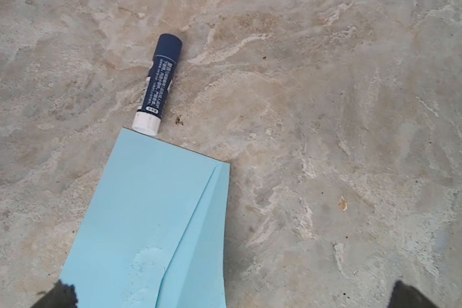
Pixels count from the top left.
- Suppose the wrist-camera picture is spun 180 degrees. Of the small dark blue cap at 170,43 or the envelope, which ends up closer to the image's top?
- The envelope.
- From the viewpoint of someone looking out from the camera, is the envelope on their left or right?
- Left.
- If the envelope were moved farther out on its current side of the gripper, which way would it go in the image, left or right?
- Left.
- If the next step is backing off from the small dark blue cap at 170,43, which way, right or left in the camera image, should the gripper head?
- Right.
